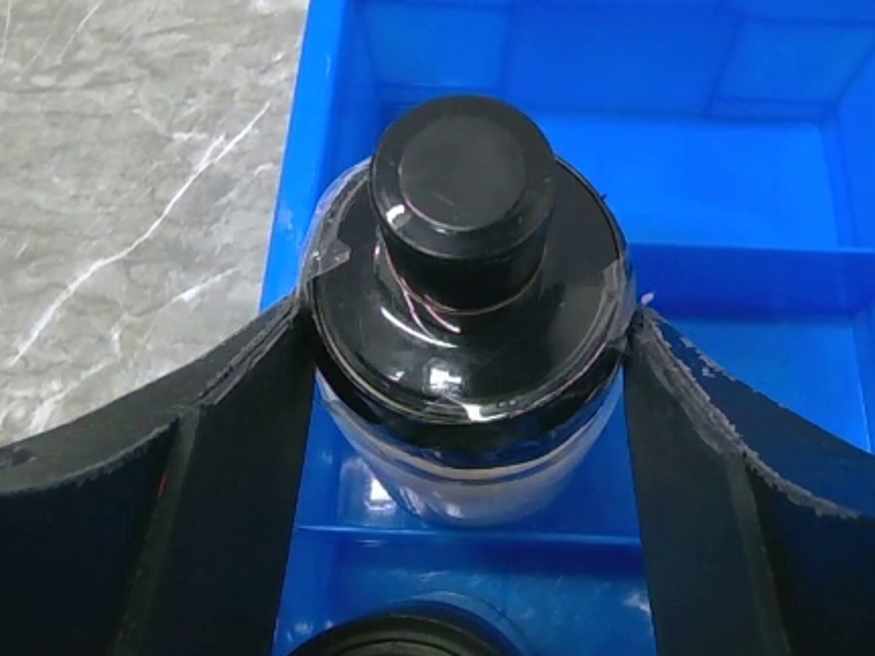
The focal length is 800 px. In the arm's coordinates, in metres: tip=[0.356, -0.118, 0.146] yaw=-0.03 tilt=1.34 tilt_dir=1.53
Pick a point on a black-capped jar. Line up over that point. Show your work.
Black-capped jar: at (465, 273)
Where the gripper would land: (475, 320)
Error right in the image ≈ -0.003 m
Error up in the image ≈ -0.009 m, after correcting for the viewing angle (in raw pixels, the point is above the landing spot)
Image right, in the arm's axes = (cos(yaw), sin(yaw)) = (cos(-0.03), sin(-0.03)) = (1.000, -0.030)
Image up, in the arm's axes = (-sin(yaw), cos(yaw)) = (0.030, 1.000)
Move = error right · image right + error up · image up = -0.003 · (1.000, -0.030) + (-0.009) · (0.030, 1.000) = (-0.003, -0.009) m
Goal = tip + move = (0.356, -0.118) + (-0.003, -0.009) = (0.353, -0.127) m
Distance to move = √((-0.003)² + (-0.009)²) = 0.009 m
Lined up already (within 0.02 m)? 0.009 < 0.02, so yes
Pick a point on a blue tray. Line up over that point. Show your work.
Blue tray: at (774, 120)
Where the gripper would land: (475, 320)
Error right in the image ≈ 0.118 m
Error up in the image ≈ 0.130 m
Image right, in the arm's axes = (cos(yaw), sin(yaw)) = (cos(-0.03), sin(-0.03)) = (1.000, -0.030)
Image up, in the arm's axes = (-sin(yaw), cos(yaw)) = (0.030, 1.000)
Move = error right · image right + error up · image up = 0.118 · (1.000, -0.030) + 0.130 · (0.030, 1.000) = (0.122, 0.126) m
Goal = tip + move = (0.356, -0.118) + (0.122, 0.126) = (0.478, 0.008) m
Distance to move = √(0.122² + 0.126²) = 0.175 m
Lined up already (within 0.02 m)? 0.175 ≥ 0.02, so no
